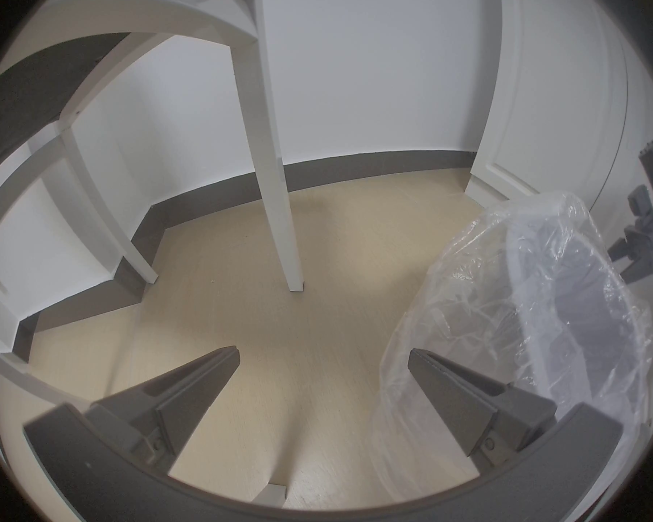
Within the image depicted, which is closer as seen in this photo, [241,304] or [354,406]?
[354,406]

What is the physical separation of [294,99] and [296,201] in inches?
11.61

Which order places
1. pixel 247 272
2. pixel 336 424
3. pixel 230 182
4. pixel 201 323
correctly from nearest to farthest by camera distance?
1. pixel 336 424
2. pixel 201 323
3. pixel 247 272
4. pixel 230 182

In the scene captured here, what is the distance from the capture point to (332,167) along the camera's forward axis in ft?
1.926

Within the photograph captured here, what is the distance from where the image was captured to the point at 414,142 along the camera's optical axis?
1.986 ft

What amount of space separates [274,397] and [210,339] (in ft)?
0.495

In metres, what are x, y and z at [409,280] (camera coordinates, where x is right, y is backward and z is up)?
(0.168, -0.361, -0.039)

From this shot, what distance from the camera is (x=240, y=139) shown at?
42.7cm

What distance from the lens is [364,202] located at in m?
0.543

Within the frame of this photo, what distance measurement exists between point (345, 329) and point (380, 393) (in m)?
0.115

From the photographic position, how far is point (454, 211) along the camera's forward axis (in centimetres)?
52.1

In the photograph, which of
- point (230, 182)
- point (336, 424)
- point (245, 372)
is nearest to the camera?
point (336, 424)

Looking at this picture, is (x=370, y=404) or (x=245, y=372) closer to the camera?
(x=370, y=404)

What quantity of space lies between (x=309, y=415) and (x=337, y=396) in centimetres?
4.6

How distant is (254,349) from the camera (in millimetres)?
273

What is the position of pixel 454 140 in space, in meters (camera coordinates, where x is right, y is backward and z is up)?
(0.574, -0.641, 0.537)

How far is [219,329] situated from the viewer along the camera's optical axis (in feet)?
0.965

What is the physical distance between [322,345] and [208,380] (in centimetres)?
23.6

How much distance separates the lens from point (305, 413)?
0.698 feet

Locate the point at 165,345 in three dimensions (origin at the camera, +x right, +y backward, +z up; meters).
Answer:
(-0.303, -0.264, -0.161)

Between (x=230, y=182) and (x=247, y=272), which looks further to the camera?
(x=230, y=182)

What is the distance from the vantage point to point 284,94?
37.9cm

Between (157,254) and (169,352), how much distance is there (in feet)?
1.057
